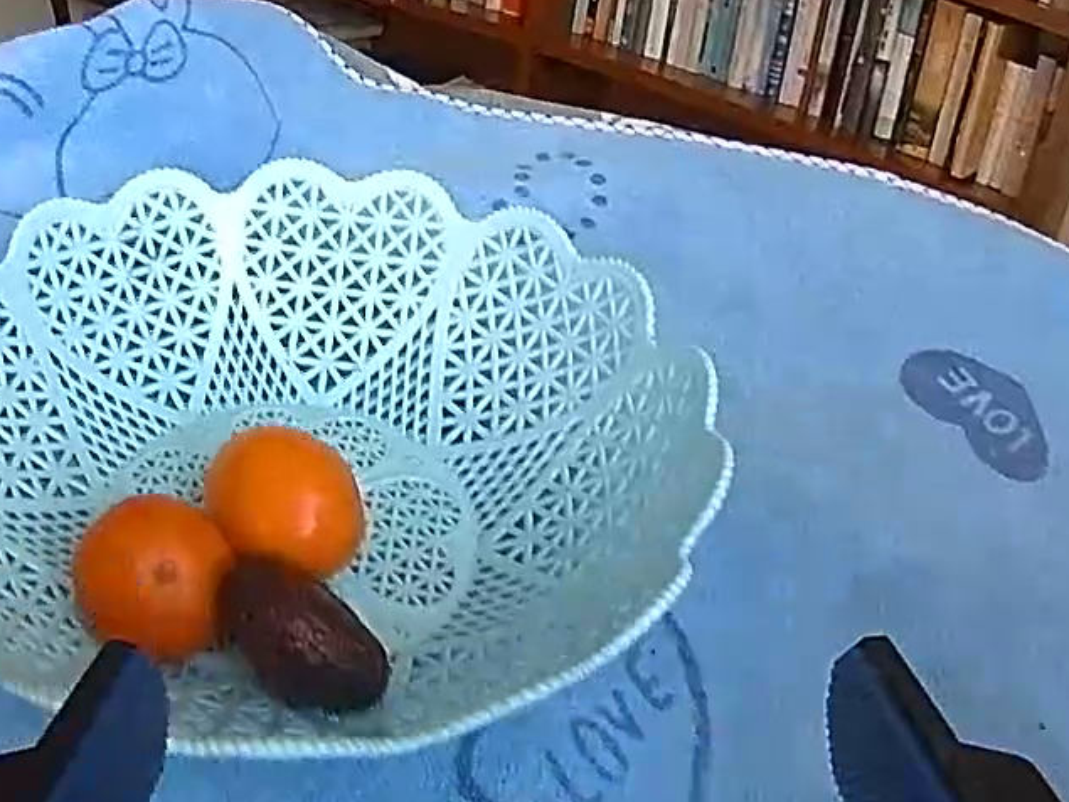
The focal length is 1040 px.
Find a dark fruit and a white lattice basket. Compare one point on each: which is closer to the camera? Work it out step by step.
Dark fruit: pixel (298, 637), depth ≈ 21.3 cm
White lattice basket: pixel (542, 462), depth ≈ 29.4 cm
Depths: 21.3 < 29.4
Closer: dark fruit
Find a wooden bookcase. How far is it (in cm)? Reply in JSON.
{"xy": [532, 53], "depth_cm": 159.9}
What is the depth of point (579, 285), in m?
0.308
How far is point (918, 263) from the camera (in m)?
0.458
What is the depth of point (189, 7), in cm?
40.8
